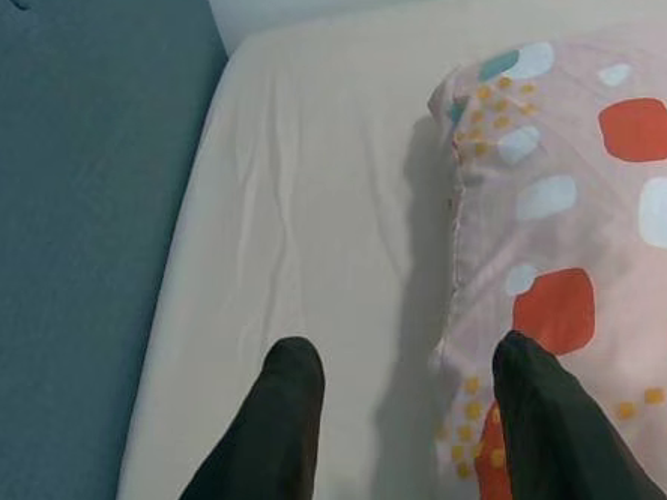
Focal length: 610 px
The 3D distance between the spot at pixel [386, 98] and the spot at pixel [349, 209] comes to 0.19 meters.
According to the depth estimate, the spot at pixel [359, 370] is 0.49 meters from the camera.
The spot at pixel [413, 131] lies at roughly 0.67 meters from the camera.
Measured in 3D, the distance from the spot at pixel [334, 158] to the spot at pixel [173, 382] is 0.30 meters.
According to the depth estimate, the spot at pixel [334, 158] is 0.68 meters from the camera.
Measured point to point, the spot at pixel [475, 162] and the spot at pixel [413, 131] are 0.23 meters apart.
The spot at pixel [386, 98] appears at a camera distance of 0.73 meters.
